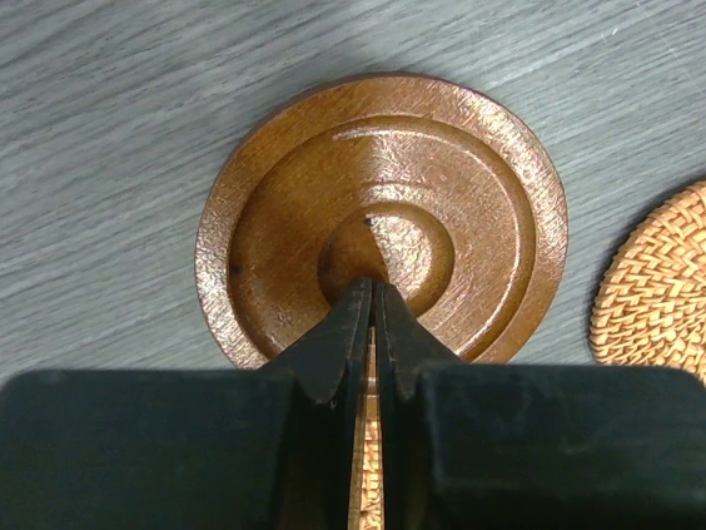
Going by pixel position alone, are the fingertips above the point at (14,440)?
Yes.
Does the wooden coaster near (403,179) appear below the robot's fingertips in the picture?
No.
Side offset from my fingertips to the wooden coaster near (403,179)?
Probably 0.009m to the right.
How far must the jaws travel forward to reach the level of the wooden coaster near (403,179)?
That'd be 0.015m.
